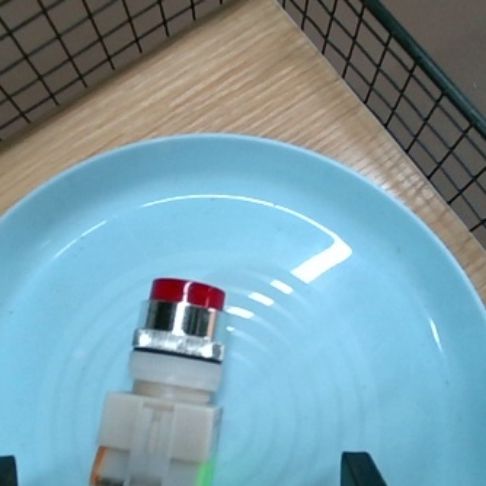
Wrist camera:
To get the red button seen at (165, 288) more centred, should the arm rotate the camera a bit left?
yes
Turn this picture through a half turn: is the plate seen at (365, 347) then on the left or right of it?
left
